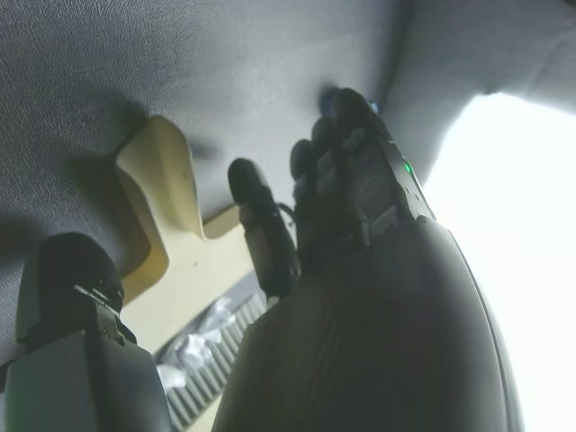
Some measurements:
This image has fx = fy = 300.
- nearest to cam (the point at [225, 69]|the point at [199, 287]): the point at [225, 69]
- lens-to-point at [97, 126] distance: 121 mm
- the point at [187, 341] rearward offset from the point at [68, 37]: 156 mm
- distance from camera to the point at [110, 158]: 133 mm
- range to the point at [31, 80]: 96 mm
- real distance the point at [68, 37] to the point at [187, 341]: 226 mm
